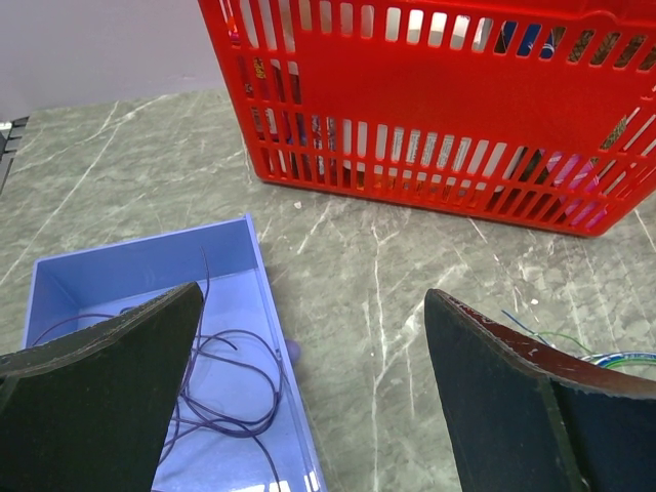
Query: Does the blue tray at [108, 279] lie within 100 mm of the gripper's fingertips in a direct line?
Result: no
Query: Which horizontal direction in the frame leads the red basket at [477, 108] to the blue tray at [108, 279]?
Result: left
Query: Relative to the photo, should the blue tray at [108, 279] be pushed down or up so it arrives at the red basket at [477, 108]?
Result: up
